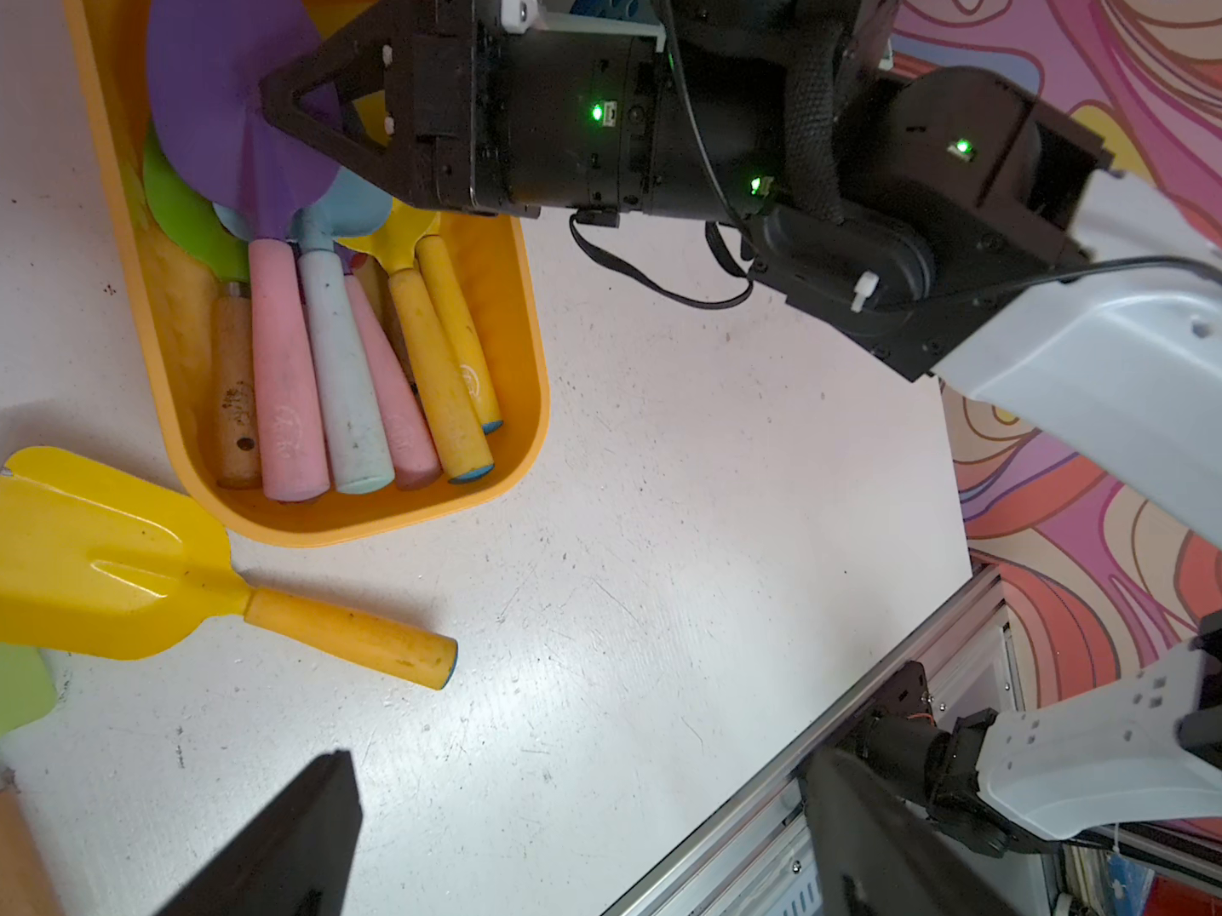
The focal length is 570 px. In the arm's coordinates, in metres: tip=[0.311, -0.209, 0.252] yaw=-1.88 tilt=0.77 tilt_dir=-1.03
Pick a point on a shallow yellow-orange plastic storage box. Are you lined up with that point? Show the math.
Shallow yellow-orange plastic storage box: pixel (272, 524)
Spot straight below the gripper: (337, 609)
Gap right in the picture ≈ -0.033 m
Gap up in the picture ≈ 0.039 m
Picture right, in the arm's axes = (cos(yaw), sin(yaw)) = (cos(-1.88), sin(-1.88)) = (-0.304, -0.953)
Picture up, in the arm's axes = (-sin(yaw), cos(yaw)) = (0.953, -0.304)
Move = gap right × picture right + gap up × picture up = -0.033 × (-0.304, -0.953) + 0.039 × (0.953, -0.304) = (0.047, 0.020) m
Target = tip + move = (0.311, -0.209) + (0.047, 0.020) = (0.358, -0.189) m
Distance to move = √(0.047² + 0.020²) = 0.051 m
Lined up (within 0.02 m)? 0.051 ≥ 0.02, so no
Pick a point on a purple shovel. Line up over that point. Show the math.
Purple shovel: pixel (232, 24)
Spot straight below the gripper: (337, 609)
Gap right in the picture ≈ -0.055 m
Gap up in the picture ≈ 0.228 m
Picture right, in the arm's axes = (cos(yaw), sin(yaw)) = (cos(-1.88), sin(-1.88)) = (-0.304, -0.953)
Picture up, in the arm's axes = (-sin(yaw), cos(yaw)) = (0.953, -0.304)
Move = gap right × picture right + gap up × picture up = -0.055 × (-0.304, -0.953) + 0.228 × (0.953, -0.304) = (0.234, -0.017) m
Target = tip + move = (0.311, -0.209) + (0.234, -0.017) = (0.545, -0.226) m
Distance to move = √(0.234² + (-0.017)²) = 0.235 m
Lined up already (within 0.02 m)? 0.235 ≥ 0.02, so no
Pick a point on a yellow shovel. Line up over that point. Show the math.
Yellow shovel: pixel (91, 563)
Spot straight below the gripper: (337, 609)
Gap right in the picture ≈ -0.096 m
Gap up in the picture ≈ 0.024 m
Picture right, in the arm's axes = (cos(yaw), sin(yaw)) = (cos(-1.88), sin(-1.88)) = (-0.304, -0.953)
Picture up, in the arm's axes = (-sin(yaw), cos(yaw)) = (0.953, -0.304)
Move = gap right × picture right + gap up × picture up = -0.096 × (-0.304, -0.953) + 0.024 × (0.953, -0.304) = (0.052, 0.084) m
Target = tip + move = (0.311, -0.209) + (0.052, 0.084) = (0.363, -0.125) m
Distance to move = √(0.052² + 0.084²) = 0.099 m
Lined up already (within 0.02 m)? 0.099 ≥ 0.02, so no
